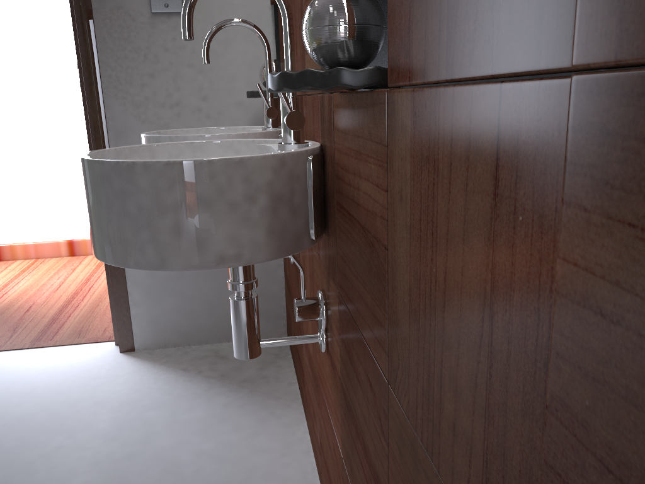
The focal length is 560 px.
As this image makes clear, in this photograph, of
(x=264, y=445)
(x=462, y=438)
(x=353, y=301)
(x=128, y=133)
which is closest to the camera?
(x=462, y=438)

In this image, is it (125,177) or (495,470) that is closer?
(495,470)

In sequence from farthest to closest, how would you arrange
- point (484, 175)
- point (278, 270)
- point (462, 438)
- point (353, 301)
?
point (278, 270), point (353, 301), point (462, 438), point (484, 175)

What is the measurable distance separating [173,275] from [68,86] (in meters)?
1.90

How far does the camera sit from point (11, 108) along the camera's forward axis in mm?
3373

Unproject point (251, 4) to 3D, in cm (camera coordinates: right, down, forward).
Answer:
(-25, -84, 197)

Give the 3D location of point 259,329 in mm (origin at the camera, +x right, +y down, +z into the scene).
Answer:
(-123, 170, 1084)

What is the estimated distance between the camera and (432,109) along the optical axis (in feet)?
1.39

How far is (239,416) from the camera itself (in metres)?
1.73

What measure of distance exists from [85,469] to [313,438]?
62cm

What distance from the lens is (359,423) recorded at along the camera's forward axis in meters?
0.81

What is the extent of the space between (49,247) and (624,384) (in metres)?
3.85

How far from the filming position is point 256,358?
2114mm

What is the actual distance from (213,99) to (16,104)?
2.01m

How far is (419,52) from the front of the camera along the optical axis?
445 millimetres

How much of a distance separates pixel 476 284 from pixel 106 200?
65 cm

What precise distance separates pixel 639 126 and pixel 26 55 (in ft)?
12.4

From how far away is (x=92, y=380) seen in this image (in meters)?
1.99

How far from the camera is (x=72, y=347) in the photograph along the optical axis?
2.27m

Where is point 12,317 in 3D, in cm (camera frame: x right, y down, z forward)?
(-145, 35, 260)

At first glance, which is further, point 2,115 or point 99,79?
point 2,115

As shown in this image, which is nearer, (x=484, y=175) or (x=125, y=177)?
(x=484, y=175)

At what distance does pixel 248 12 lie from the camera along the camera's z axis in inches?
77.7
